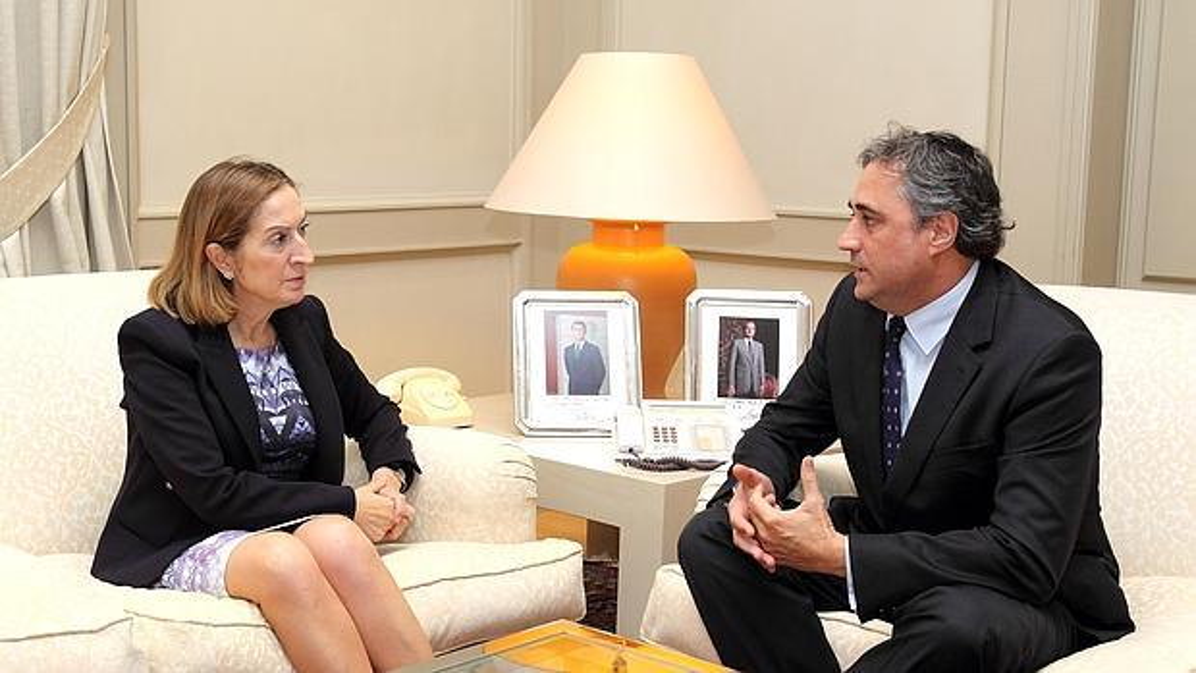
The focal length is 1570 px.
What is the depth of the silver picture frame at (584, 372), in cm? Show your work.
Edge pixels: (576, 290), (576, 436)
True span across the line of sight ≈ 32.2 cm
Apparent span = 436 − 290 = 146 px
Distance from the camera = focal length × true span / apparent span = 1570 × 32.2 / 146 = 346.3 cm
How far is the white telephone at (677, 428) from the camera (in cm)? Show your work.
Edge pixels: (614, 428), (742, 432)
True span across the line of sight ≈ 26.6 cm
Apparent span = √((742 − 614)² + (432 − 428)²) = 128 px
Distance from the camera = focal length × true span / apparent span = 1570 × 26.6 / 128 = 326.3 cm
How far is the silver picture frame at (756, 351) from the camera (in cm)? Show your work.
Edge pixels: (744, 290), (744, 429)
True span across the line of sight ≈ 31.0 cm
Apparent span = 429 − 290 = 139 px
Distance from the camera = focal length × true span / apparent span = 1570 × 31.0 / 139 = 350.1 cm
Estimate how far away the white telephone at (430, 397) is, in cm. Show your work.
Edge pixels: (375, 384), (472, 424)
True span across the line of sight ≈ 22.9 cm
Apparent span = √((472 − 375)² + (424 − 384)²) = 105 px
Distance from the camera = focal length × true span / apparent span = 1570 × 22.9 / 105 = 342.4 cm
